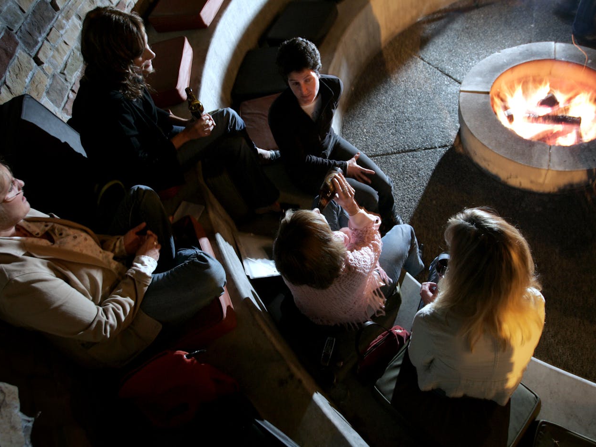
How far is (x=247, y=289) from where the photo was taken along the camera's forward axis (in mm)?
2441

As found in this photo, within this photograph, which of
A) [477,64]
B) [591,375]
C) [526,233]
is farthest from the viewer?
[477,64]

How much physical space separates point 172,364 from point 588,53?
13.4 feet

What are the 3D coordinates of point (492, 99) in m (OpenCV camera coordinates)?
(1.68, -1.07, 3.60)

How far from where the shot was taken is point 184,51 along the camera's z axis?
10.9ft

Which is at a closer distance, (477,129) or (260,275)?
(260,275)

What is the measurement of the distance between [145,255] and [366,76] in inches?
125

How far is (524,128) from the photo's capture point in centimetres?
357

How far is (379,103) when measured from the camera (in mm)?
4150

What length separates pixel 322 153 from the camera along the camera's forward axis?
304cm

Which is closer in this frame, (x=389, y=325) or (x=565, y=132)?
(x=389, y=325)

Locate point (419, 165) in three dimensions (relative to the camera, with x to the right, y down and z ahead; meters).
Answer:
(1.05, -0.50, 3.63)

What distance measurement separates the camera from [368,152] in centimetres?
382

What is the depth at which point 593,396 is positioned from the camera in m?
2.17

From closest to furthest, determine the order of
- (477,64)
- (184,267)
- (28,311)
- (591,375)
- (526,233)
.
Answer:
(28,311) < (184,267) < (591,375) < (526,233) < (477,64)

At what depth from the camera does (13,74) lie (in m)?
2.60

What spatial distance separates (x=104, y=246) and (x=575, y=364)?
281 cm

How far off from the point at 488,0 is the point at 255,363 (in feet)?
16.1

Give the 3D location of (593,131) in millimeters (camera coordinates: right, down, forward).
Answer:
(2465, -763, 3454)

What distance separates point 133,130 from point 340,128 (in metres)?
2.14

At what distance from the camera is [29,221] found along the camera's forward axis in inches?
74.7

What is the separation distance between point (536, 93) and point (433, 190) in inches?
53.5

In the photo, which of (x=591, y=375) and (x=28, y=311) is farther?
(x=591, y=375)
